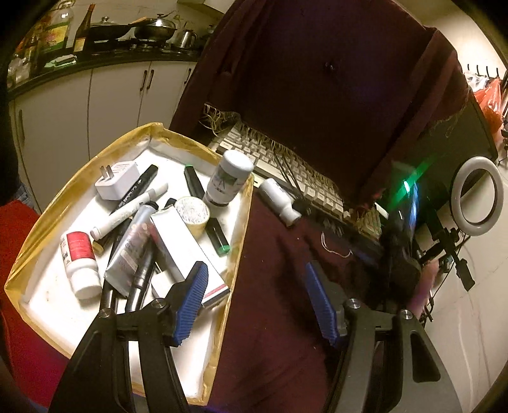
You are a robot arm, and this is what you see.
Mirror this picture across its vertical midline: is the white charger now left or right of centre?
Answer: right
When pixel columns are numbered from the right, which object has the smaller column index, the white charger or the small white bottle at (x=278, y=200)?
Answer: the small white bottle
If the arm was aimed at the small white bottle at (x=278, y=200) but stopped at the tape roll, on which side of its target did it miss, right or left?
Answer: left
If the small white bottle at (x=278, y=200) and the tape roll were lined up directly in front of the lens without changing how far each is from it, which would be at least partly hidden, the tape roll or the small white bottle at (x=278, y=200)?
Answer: the small white bottle
